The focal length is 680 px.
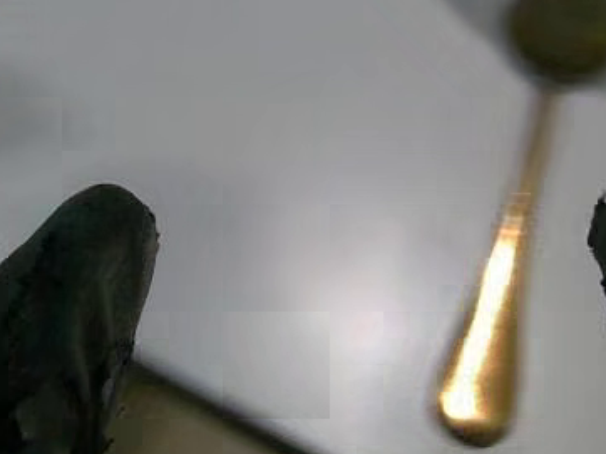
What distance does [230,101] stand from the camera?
225 millimetres

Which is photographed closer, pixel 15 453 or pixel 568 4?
pixel 15 453

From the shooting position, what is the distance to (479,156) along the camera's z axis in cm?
21.0

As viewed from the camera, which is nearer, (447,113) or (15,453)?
(15,453)

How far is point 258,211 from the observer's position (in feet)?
0.650

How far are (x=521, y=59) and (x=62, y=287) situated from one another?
7.97 inches

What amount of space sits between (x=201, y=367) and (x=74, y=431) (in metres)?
0.099

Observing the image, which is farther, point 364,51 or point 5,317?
point 364,51

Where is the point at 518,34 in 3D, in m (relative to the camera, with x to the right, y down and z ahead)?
(0.080, -0.071, 0.244)

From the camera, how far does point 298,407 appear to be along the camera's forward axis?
0.540 ft

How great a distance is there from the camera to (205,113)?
0.222 metres

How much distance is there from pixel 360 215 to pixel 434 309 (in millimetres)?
35

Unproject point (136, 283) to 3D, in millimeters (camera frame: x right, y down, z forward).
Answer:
(-22, 7, 93)

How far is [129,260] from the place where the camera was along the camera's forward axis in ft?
0.299

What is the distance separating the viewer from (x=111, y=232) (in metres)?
0.088

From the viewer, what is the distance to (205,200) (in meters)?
0.200

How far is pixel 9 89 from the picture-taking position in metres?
0.227

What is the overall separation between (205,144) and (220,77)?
0.032 meters

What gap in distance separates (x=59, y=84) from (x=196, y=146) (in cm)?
5.6

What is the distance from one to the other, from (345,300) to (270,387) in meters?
0.030

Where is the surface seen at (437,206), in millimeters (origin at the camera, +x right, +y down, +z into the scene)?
(40, -6, 199)
